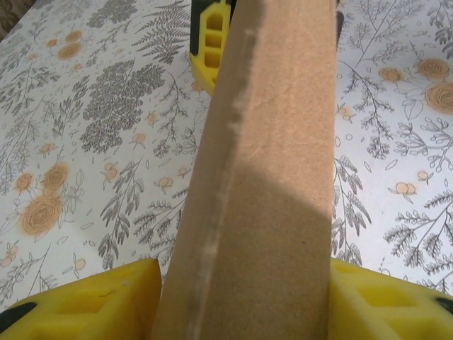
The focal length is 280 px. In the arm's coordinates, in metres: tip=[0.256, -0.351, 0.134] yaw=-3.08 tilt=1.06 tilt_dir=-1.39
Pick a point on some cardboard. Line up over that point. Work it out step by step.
Cardboard: pixel (272, 163)
Spot straight below the gripper: (234, 271)
Error right in the image ≈ 0.018 m
Error up in the image ≈ 0.023 m
Image right, in the arm's axes = (cos(yaw), sin(yaw)) = (cos(-3.08), sin(-3.08)) = (-0.998, -0.062)
Image up, in the arm's axes = (-sin(yaw), cos(yaw)) = (0.062, -0.998)
Move = error right · image right + error up · image up = 0.018 · (-0.998, -0.062) + 0.023 · (0.062, -0.998) = (-0.017, -0.024) m
New position = tip + move = (0.256, -0.351) + (-0.017, -0.024) = (0.239, -0.375) m
Distance to move = √((-0.017)² + (-0.024)²) = 0.029 m
Lined up before the move (within 0.02 m)? 0.029 ≥ 0.02, so no
